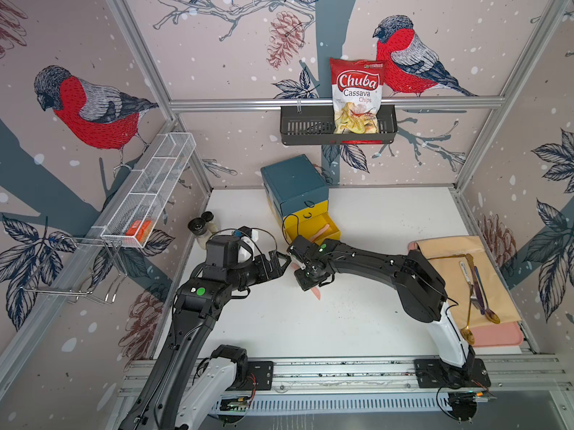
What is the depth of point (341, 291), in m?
0.911
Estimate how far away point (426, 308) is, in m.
0.525
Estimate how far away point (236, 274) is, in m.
0.584
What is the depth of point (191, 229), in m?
0.949
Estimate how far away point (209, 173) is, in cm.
121.6
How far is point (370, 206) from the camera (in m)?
1.155
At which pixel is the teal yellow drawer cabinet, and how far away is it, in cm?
(296, 192), 90.7 cm
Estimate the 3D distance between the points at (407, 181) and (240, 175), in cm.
79.1
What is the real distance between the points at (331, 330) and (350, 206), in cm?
51.8
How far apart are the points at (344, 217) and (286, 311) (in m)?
0.442
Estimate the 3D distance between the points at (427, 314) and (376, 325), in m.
0.363
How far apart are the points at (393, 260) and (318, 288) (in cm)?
43.2
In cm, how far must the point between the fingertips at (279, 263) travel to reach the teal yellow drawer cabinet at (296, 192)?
27.5
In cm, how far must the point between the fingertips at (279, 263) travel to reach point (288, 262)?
5.4
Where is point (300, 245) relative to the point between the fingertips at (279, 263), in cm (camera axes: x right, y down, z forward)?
5.8, -5.1, -1.0
